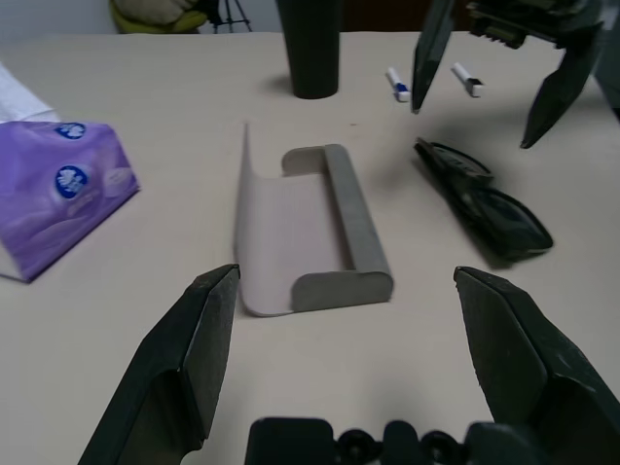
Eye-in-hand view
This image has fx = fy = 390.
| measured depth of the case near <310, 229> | 27.5 centimetres |
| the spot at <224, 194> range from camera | 32.2 centimetres |
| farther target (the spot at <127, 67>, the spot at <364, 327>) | the spot at <127, 67> |
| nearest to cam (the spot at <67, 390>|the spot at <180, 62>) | the spot at <67, 390> |
